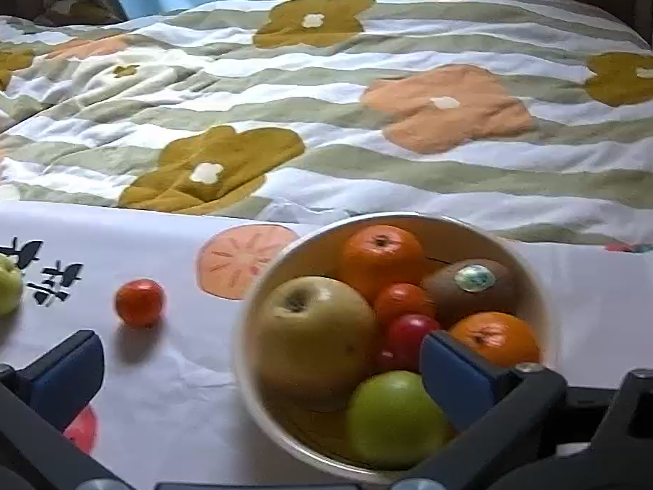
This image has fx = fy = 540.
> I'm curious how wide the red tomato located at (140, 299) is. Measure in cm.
3.7 cm
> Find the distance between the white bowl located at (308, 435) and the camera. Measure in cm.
28.9 cm
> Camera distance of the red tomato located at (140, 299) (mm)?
379 mm
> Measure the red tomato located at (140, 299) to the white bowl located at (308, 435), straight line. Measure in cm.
15.9 cm
